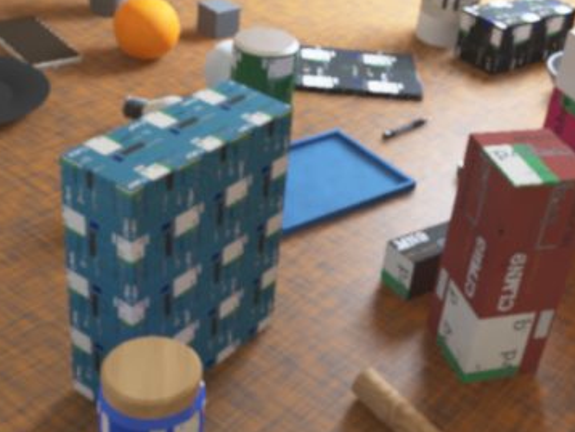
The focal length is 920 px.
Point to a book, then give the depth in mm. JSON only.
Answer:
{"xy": [357, 74], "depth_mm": 1224}

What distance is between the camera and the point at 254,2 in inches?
56.49

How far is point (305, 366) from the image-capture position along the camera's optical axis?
76.0 centimetres

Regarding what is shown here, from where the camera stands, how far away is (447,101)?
3.954ft

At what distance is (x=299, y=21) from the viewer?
1.39 m

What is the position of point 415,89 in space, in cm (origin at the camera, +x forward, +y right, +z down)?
(120.4, 16.7, -16.6)

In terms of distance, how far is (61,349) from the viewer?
2.475ft

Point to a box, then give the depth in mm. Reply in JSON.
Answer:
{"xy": [508, 251], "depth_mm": 686}

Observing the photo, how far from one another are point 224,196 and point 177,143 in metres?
0.06

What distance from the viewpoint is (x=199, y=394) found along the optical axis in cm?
53.7

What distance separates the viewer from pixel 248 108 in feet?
2.23

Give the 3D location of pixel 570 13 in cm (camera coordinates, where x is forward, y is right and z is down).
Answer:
(133.5, 41.3, -29.5)

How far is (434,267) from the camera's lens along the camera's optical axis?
2.760 ft
